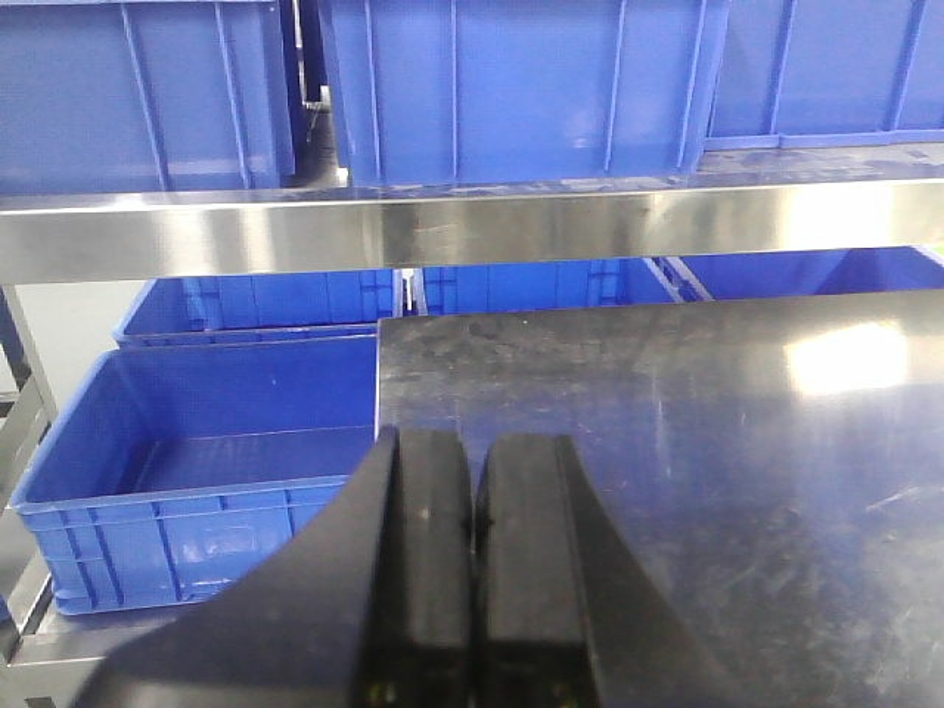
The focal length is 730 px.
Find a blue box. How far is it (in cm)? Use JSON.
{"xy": [483, 89], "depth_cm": 60.1}
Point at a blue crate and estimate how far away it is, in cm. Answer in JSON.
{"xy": [817, 73], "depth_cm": 72.0}
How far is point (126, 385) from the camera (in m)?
1.105
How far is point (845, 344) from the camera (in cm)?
56.9
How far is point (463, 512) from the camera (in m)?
0.100
